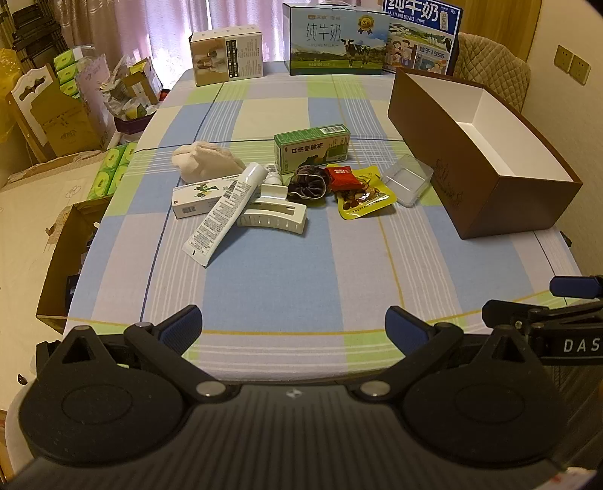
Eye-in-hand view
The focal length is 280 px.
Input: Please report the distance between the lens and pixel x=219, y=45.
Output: 552 millimeters
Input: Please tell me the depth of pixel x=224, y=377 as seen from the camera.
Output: 242 millimeters
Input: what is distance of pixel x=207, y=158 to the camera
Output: 362 millimeters
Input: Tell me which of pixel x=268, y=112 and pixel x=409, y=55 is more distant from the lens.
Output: pixel x=409, y=55
